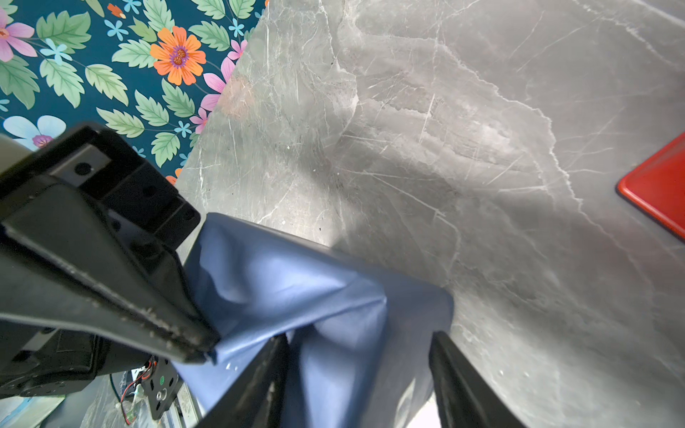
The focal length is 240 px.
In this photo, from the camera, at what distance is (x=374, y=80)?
11.40 inches

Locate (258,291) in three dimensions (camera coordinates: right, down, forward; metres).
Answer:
(-0.043, 0.034, 0.103)

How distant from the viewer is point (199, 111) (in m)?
0.568

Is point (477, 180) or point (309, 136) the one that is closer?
point (477, 180)

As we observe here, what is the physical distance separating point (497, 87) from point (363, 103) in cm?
14.1

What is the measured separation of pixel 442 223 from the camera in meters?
0.205

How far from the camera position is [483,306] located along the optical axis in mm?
174

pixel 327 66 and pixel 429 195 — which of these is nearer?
pixel 429 195

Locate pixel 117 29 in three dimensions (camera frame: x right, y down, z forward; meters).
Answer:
(-0.443, -0.304, 0.436)

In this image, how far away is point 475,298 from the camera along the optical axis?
178 millimetres

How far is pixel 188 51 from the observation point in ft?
1.684

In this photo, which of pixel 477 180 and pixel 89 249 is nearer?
pixel 89 249

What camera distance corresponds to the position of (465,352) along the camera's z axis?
0.172 m

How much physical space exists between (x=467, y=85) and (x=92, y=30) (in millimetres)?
628

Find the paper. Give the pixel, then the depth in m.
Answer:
[277,281], 0.100 m

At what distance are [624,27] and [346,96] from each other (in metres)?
0.250

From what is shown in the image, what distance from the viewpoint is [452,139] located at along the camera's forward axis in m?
0.219

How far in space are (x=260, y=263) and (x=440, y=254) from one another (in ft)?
0.475
